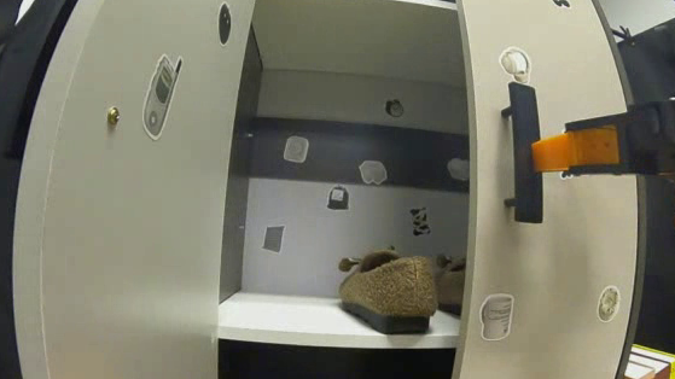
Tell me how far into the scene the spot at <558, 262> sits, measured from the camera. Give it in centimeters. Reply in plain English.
The estimated depth of the spot at <558, 262> from the camera is 36.1 cm.
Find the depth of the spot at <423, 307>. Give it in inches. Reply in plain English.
The spot at <423, 307> appears at a camera distance of 14.3 in.
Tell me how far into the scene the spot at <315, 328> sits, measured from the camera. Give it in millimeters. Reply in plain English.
The camera is separated from the spot at <315, 328> by 383 mm.
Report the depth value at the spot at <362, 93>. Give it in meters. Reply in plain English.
Measured from the camera, the spot at <362, 93> is 0.689 m away.
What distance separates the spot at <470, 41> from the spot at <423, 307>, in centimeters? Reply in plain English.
The spot at <423, 307> lies at a distance from the spot at <470, 41> of about 32.9 cm.
